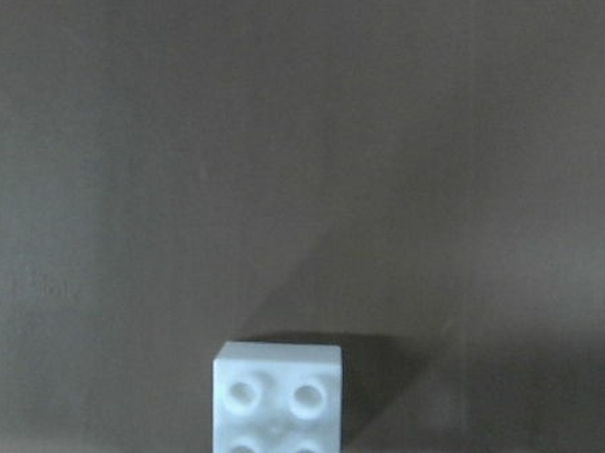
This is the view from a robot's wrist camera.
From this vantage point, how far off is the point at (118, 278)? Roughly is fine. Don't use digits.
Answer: Seventeen centimetres
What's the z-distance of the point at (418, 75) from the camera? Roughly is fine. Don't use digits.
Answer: Sixteen centimetres
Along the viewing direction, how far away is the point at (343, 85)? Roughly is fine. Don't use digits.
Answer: Sixteen centimetres
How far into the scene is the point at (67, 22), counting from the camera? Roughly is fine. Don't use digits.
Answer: Sixteen centimetres
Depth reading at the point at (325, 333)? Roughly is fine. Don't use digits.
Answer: Seventeen centimetres
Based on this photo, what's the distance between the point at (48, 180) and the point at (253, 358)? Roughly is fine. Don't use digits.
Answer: Seven centimetres
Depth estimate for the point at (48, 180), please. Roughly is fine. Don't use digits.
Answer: Seventeen centimetres
